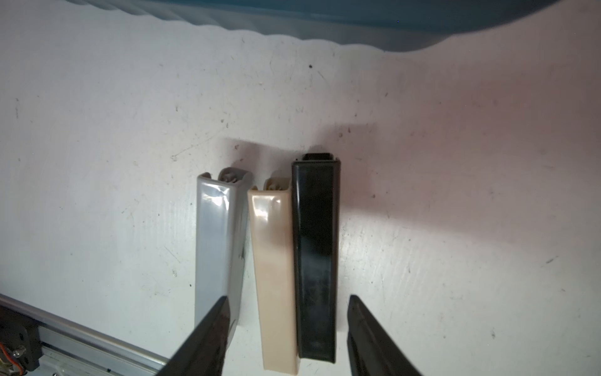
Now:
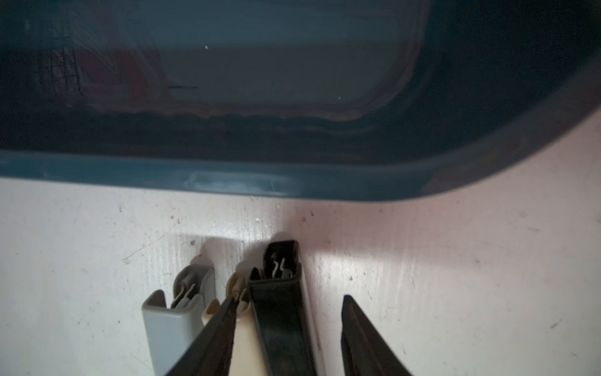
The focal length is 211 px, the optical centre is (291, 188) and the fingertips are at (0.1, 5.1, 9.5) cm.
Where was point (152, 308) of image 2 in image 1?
[205, 178]
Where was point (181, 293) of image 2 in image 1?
[226, 181]
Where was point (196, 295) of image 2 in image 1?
[239, 180]
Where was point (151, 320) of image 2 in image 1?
[203, 189]
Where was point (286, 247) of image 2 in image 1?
[322, 155]
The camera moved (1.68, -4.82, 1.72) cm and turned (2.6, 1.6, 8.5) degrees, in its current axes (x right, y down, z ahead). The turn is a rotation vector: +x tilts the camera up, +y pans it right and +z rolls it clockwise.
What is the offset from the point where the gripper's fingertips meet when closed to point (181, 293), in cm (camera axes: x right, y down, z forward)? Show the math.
In image 1: (226, 181)
Lens distortion: small, but non-square pixels can throw off triangulation
Depth by eye ≈ 12.3 cm
Right of the camera ≈ -6.4 cm
Down from the camera ≈ 5.7 cm
Offset = (right, down, depth) - fingertips = (-6.4, 5.7, 12.3) - (0.1, 5.1, 9.5) = (-6.5, 0.6, 2.8) cm
Would the fingertips close on that exact spot? no
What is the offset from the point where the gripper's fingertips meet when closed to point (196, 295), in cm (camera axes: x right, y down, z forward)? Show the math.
In image 1: (239, 180)
Lens distortion: small, but non-square pixels can throw off triangulation
Depth by eye ≈ 11.8 cm
Right of the camera ≈ -5.4 cm
Down from the camera ≈ 5.6 cm
Offset = (right, down, depth) - fingertips = (-5.4, 5.6, 11.8) - (0.1, 5.1, 9.5) = (-5.5, 0.5, 2.3) cm
Would the fingertips close on that exact spot? no
